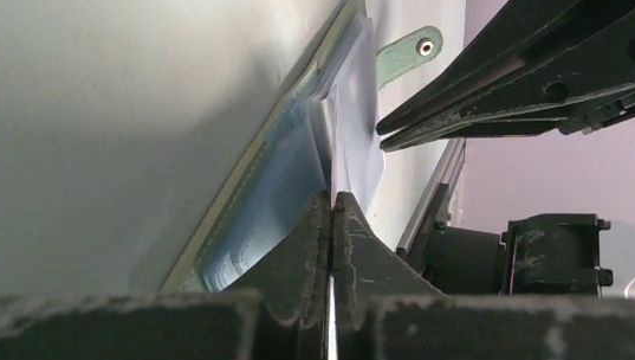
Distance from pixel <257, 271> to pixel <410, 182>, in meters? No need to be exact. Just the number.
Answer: 0.32
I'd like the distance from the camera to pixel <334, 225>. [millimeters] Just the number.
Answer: 117
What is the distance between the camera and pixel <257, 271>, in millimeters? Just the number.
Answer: 90
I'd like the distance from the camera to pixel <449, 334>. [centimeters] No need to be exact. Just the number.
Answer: 3
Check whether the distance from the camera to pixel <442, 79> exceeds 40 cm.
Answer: No.
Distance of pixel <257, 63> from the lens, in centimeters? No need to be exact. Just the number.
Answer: 15
